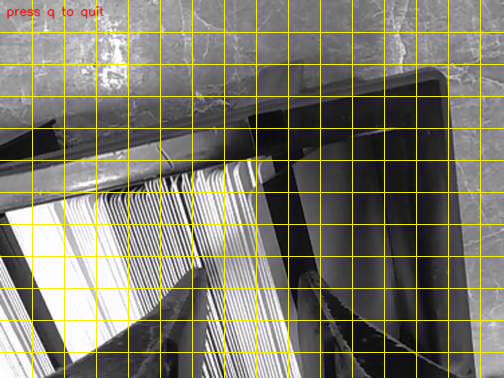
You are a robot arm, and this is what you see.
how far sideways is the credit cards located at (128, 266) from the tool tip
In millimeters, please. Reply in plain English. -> About 35 mm left.
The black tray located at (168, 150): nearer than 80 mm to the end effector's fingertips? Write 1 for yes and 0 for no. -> 1
